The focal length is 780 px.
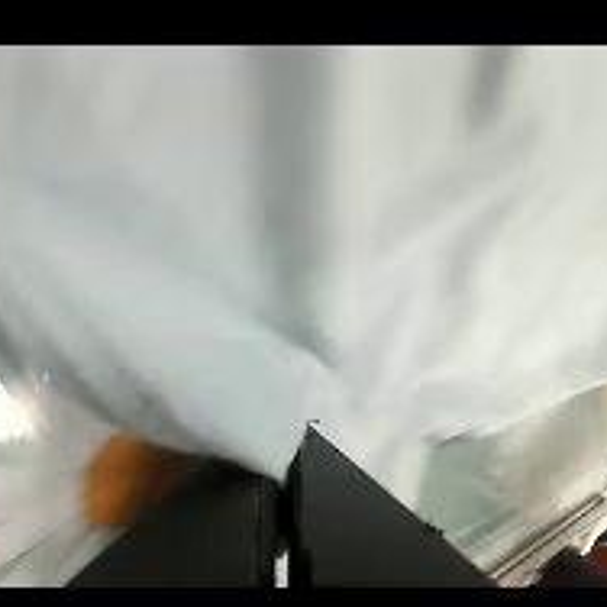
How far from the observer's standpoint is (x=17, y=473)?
17.8 cm

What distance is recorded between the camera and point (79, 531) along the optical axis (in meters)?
0.202

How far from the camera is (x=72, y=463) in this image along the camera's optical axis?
0.188m

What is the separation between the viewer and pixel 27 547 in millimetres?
190

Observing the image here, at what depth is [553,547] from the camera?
678 millimetres

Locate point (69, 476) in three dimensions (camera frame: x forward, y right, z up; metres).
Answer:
(0.190, -0.058, -0.043)

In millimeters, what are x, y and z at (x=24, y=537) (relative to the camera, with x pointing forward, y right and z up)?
(188, -69, -58)

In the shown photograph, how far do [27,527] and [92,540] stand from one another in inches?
0.95

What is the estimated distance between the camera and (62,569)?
20.4 centimetres

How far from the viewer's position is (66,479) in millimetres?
190

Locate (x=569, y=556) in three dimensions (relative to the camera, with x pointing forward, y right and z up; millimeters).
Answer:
(686, 237, -226)

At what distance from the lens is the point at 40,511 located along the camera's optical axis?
0.189 meters

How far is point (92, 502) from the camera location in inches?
7.88
